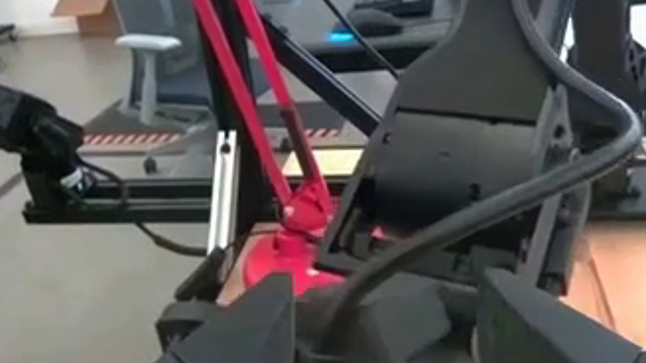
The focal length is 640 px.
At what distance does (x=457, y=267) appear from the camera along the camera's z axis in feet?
0.700

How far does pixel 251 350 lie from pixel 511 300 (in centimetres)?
3.9

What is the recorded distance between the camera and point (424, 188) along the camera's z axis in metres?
0.231

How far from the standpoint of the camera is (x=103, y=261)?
226.8 cm

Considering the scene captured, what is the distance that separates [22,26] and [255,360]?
19.816ft

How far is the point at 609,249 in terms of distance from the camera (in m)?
0.581

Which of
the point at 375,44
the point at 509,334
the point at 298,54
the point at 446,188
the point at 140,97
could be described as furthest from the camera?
the point at 140,97

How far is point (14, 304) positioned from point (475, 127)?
7.091 ft

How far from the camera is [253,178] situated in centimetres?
64.2

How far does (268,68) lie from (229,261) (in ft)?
0.647

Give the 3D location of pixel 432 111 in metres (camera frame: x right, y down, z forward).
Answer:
(0.042, -0.027, 0.244)

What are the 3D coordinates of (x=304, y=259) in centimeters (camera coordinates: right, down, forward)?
(-1.6, 6.9, 56.8)

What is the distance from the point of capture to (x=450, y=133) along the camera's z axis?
9.30 inches

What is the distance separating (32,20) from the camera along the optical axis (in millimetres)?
5391

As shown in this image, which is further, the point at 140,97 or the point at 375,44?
the point at 140,97

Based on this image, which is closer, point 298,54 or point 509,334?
point 509,334

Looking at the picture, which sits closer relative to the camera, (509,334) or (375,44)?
(509,334)

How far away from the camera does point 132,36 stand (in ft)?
8.070

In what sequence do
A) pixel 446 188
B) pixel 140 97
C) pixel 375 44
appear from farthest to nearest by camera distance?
pixel 140 97
pixel 375 44
pixel 446 188

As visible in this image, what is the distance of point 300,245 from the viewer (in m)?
0.571

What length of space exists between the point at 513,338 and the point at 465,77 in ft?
0.558

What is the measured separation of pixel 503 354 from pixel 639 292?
0.495 meters

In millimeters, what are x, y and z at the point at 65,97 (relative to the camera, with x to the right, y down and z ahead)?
(-1539, -501, 3851)
